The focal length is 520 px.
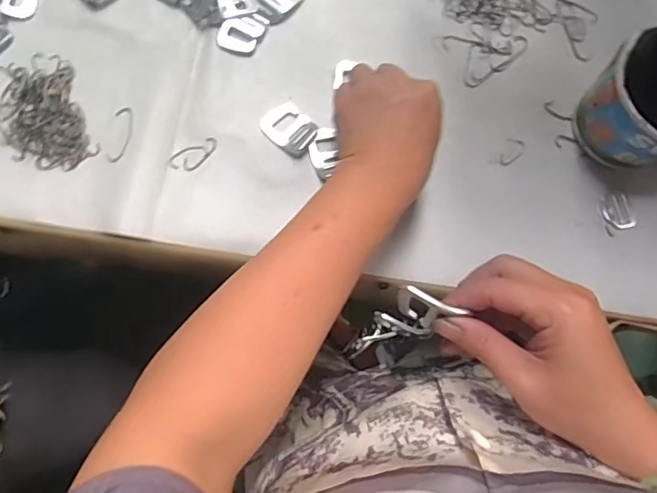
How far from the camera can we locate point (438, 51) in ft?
1.489

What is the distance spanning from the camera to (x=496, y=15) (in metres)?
0.467

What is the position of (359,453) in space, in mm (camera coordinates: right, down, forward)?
(16, 116, 312)

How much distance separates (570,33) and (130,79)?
0.395 m

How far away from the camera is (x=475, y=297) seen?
1.004ft

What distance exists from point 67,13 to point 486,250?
418 millimetres

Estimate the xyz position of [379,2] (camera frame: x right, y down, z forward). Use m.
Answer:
(0.047, -0.225, 0.456)

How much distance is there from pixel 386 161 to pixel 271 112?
14.3 cm

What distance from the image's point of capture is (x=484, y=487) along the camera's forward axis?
249mm

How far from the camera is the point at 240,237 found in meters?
0.412

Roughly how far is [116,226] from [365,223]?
204 millimetres

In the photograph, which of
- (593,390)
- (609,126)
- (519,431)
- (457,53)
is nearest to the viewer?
(593,390)

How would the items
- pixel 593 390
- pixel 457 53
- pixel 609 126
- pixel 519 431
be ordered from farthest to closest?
pixel 457 53 > pixel 609 126 > pixel 519 431 > pixel 593 390

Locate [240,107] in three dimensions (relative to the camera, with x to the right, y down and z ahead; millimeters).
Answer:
(-76, -121, 432)

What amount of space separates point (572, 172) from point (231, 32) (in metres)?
0.319

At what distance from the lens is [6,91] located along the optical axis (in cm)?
41.3

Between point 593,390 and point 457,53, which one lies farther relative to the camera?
point 457,53

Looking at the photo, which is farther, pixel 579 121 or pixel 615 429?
pixel 579 121

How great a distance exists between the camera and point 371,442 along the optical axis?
0.314 m

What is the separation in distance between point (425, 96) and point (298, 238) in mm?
134

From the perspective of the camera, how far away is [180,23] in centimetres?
43.6

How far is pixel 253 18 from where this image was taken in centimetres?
44.1

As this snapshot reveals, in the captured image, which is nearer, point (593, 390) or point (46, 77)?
point (593, 390)
